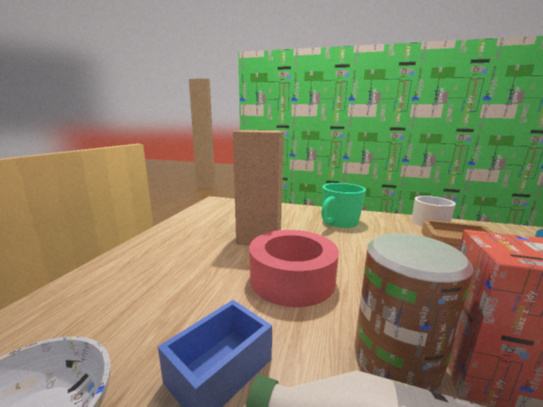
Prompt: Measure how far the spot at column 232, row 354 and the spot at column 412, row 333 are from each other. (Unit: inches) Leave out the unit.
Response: 5.2

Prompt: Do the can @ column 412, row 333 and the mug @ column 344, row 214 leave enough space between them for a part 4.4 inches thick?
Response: yes

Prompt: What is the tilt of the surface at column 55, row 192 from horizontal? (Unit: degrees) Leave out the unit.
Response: 90

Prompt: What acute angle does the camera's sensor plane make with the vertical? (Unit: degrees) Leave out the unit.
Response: 17

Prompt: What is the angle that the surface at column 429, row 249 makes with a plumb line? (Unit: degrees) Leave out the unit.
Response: 90

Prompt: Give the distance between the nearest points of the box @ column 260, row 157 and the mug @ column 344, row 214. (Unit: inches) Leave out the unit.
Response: 3.0

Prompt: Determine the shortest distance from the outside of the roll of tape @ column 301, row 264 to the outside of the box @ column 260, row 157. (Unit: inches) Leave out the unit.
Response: 1.4

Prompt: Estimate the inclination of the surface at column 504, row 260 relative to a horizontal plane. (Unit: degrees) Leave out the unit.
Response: 1

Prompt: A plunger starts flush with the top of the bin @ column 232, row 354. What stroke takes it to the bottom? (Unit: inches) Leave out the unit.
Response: 1.3

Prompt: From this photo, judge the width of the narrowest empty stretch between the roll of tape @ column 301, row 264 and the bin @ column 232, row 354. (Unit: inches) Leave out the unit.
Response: 2.3

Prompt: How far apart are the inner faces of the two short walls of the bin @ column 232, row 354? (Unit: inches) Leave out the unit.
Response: 2.6

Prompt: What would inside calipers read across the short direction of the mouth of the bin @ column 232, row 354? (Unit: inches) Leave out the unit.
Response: 1.6

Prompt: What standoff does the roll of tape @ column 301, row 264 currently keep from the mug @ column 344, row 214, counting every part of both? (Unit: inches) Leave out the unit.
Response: 4.4

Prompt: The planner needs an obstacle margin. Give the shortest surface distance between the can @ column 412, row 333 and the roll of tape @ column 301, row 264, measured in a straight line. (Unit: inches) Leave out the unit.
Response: 2.3

